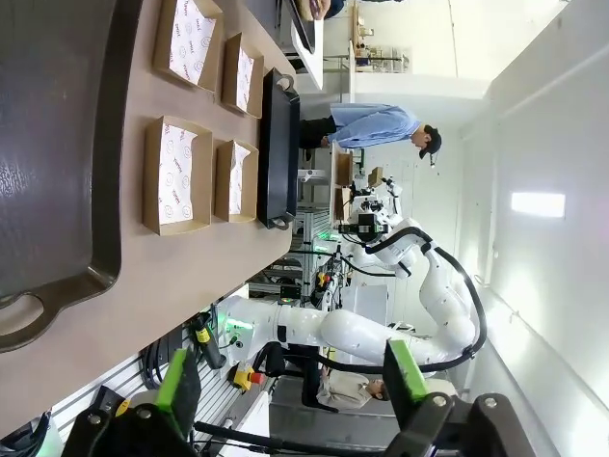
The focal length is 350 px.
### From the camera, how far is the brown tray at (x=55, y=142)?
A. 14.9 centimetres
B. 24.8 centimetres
B

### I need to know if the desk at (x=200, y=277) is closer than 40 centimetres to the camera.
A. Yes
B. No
B

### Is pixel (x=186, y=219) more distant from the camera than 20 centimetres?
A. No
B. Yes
B

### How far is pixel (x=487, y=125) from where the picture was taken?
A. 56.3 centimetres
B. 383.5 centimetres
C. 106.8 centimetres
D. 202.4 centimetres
B

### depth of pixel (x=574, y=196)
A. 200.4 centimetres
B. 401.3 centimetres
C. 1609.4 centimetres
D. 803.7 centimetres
A

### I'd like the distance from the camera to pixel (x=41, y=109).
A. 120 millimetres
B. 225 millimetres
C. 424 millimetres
B

